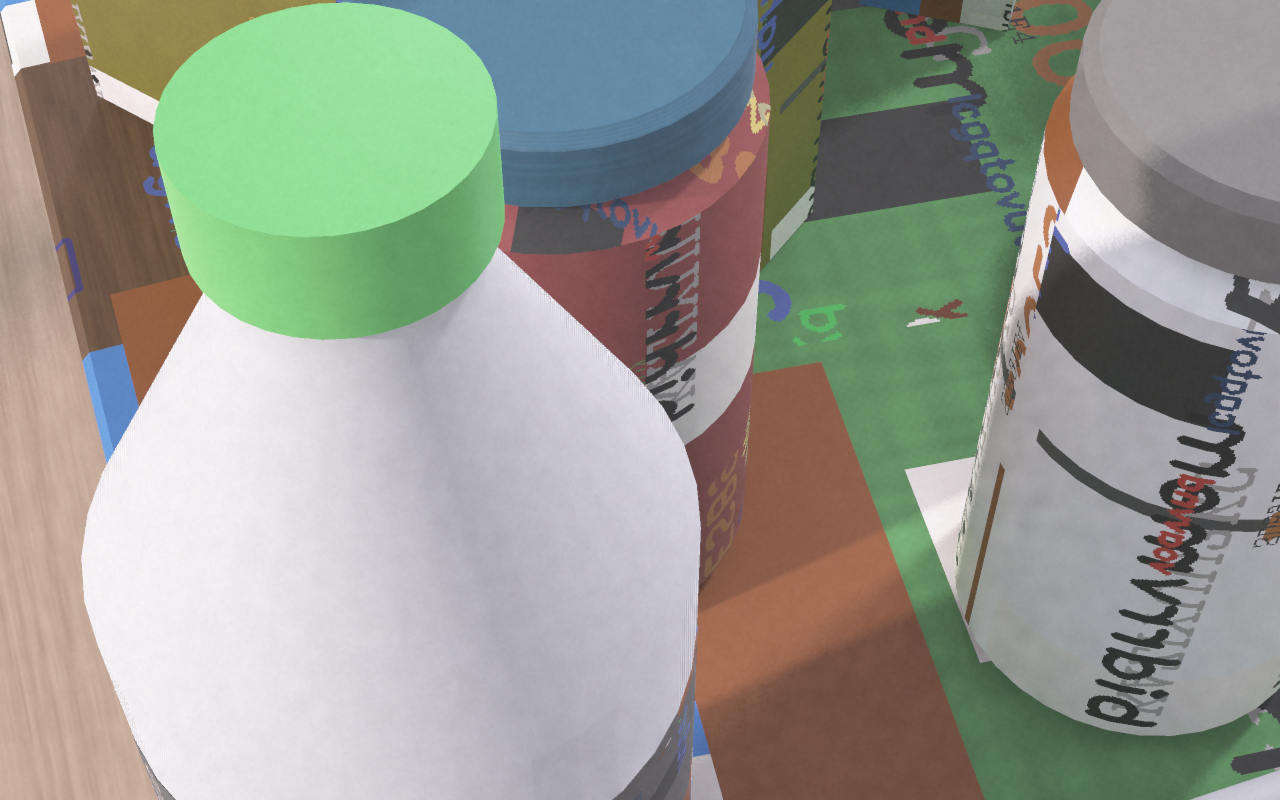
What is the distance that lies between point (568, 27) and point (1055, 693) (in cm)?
15.1

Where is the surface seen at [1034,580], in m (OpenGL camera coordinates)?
(0.067, -0.031, -0.340)

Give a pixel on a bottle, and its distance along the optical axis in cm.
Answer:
[383,460], 18.6 cm

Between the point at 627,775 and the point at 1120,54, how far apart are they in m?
0.127

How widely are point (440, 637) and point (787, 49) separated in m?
0.223

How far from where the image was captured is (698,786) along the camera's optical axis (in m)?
0.357

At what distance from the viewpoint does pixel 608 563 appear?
0.668 feet

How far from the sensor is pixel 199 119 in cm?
17.4

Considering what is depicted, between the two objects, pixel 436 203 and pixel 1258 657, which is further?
pixel 1258 657

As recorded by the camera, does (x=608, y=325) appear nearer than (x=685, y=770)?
No

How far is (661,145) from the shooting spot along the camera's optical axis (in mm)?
284

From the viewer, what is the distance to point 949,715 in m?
0.366

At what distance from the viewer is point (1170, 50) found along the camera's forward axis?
0.279 meters

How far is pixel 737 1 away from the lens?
296 mm

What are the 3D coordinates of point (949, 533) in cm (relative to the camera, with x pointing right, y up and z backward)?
(6.1, -2.6, -39.2)

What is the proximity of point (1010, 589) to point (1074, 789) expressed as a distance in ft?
0.131

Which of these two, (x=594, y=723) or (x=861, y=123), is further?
(x=861, y=123)

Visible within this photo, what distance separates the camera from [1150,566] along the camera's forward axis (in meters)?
0.318
